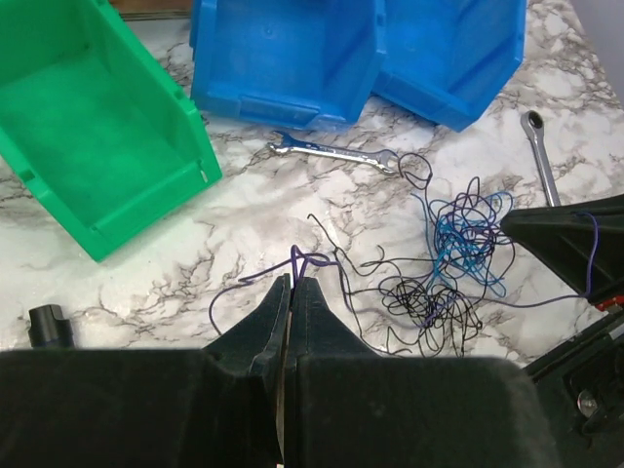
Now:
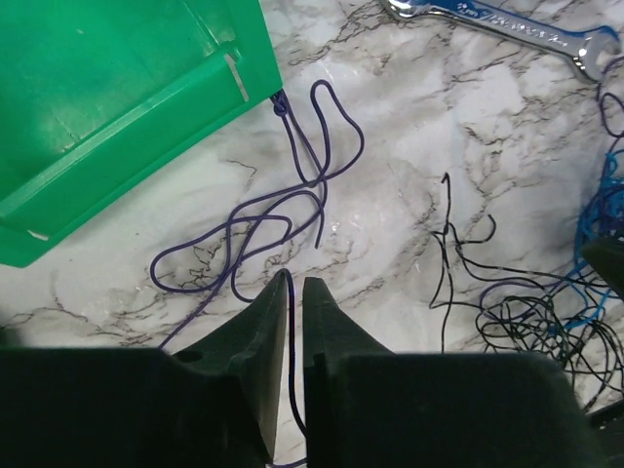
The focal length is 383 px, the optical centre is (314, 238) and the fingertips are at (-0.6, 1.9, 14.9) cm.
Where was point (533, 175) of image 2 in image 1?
[375, 222]
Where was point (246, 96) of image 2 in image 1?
[206, 179]
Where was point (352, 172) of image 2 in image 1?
[267, 225]
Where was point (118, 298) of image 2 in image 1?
[136, 301]
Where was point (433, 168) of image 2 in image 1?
[313, 221]
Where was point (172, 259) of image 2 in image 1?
[168, 276]
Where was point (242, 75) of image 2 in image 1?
[203, 169]
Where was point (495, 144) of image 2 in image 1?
[346, 207]
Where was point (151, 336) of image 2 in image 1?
[155, 326]
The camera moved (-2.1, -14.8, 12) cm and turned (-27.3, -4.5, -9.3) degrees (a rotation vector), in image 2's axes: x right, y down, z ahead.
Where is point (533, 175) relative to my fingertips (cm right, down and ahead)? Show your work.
In image 1: (375, 222)
Lens distortion: small
With the camera's turn undone = (375, 222) rotated by (27.3, 4.5, 9.3) degrees = (437, 34)
Shift in y = 34 − 175 = -141 px
Pixels from centre = 34 − 238 = -204 px
Depth = (focal length × move down − pixels from centre × move ahead) ÷ shift = (383 × (-14.8) − (-204) × 12) ÷ (-141) = (-5668.4 − (-2448)) ÷ (-141) = -3220.4 ÷ (-141) = 22.8 cm
Right of the camera ≈ 13.2 cm
Down from the camera ≈ -3.8 cm
Offset = (right, down, depth) − fingertips = (13.2, -3.8, 22.8) − (-0.6, 1.9, 14.9) = (13.8, -5.7, 7.9) cm
Between the fingers? no
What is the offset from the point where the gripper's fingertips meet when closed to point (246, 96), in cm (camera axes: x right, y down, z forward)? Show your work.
In image 1: (206, 179)
Lens distortion: small
With the camera's turn undone = (206, 179) rotated by (27.3, 4.5, 9.3) degrees = (247, -56)
Shift in y = -56 − 96 = -152 px
Pixels from centre = -56 − 238 = -294 px
Depth = (focal length × move down − pixels from centre × move ahead) ÷ shift = (383 × (-14.8) − (-294) × 12) ÷ (-152) = (-5668.4 − (-3528)) ÷ (-152) = -2140.4 ÷ (-152) = 14.1 cm
Right of the camera = (x − centre x) × depth ÷ focal length = (246 − 314) × 14.1 ÷ 383 = -2.5 cm
Down from the camera = (y − centre y) × depth ÷ focal length = (96 − 238) × 14.1 ÷ 383 = -5.2 cm
Offset = (right, down, depth) − fingertips = (-2.5, -5.2, 14.1) − (-0.6, 1.9, 14.9) = (-1.9, -7.1, -0.8) cm
Between the fingers? no
